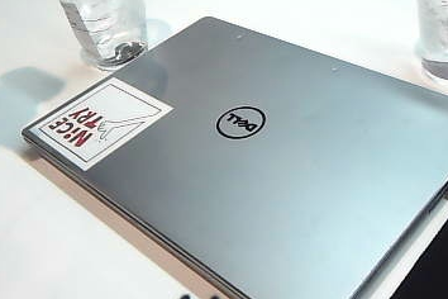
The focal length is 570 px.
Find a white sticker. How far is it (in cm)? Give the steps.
Location: (110, 114)
Edge pixels: (57, 150), (140, 92)
Apparent size = √((140 − 57)² + (150 − 92)²) = 101 px
Physical size ≈ 8.7 cm
Depth = focal length × physical size / apparent size = 570 × 8.7 / 101 = 49.1 cm
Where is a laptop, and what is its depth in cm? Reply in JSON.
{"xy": [276, 161], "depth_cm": 42.2}
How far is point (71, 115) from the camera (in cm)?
50.7
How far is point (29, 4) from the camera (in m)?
0.76
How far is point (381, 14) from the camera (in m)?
0.61
